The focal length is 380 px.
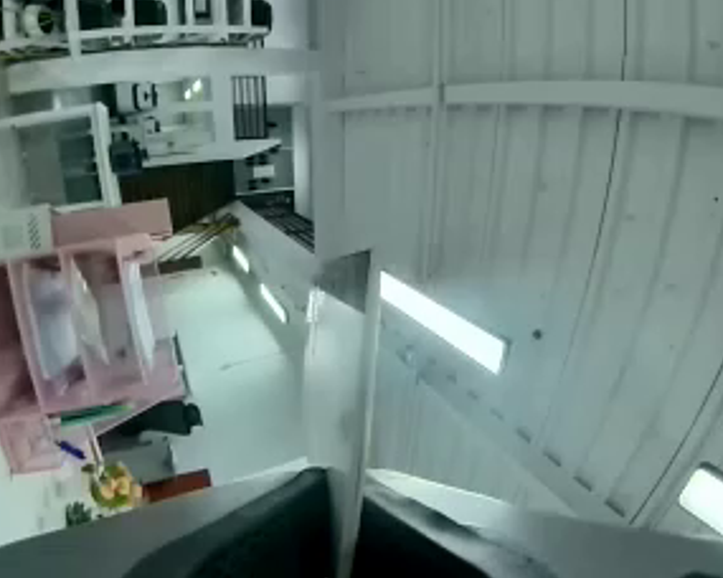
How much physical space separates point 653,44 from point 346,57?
2.644m

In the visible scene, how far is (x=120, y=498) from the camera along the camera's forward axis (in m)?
0.594

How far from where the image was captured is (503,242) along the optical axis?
220.6 cm

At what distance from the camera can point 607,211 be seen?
1.623m

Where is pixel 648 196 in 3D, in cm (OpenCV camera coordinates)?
(124.1, -39.0, 144.0)

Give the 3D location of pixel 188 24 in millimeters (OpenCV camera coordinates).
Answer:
(-1198, -1903, 2228)

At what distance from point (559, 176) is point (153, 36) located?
2.901 meters

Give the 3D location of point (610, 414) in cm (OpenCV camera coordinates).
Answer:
(128.0, 64.2, 175.8)

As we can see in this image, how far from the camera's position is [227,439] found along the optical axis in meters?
3.681

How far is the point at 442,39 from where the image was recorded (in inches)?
86.90

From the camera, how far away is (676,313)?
1420mm

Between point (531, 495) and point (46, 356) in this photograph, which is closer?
point (46, 356)

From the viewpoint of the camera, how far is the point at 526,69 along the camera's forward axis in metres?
1.794

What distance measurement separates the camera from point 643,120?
137.1cm

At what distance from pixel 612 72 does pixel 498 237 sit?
3.536ft

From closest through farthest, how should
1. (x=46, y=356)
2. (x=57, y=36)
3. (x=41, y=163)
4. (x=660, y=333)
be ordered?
(x=46, y=356)
(x=660, y=333)
(x=57, y=36)
(x=41, y=163)

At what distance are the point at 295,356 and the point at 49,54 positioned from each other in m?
4.292

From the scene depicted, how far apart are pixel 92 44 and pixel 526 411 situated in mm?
4002

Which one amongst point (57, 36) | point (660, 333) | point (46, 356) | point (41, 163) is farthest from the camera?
point (41, 163)

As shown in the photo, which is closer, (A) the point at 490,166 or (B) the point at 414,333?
(A) the point at 490,166

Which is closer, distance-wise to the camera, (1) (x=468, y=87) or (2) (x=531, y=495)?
(1) (x=468, y=87)

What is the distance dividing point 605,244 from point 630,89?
0.709 metres

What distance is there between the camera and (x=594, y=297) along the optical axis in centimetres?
176.1
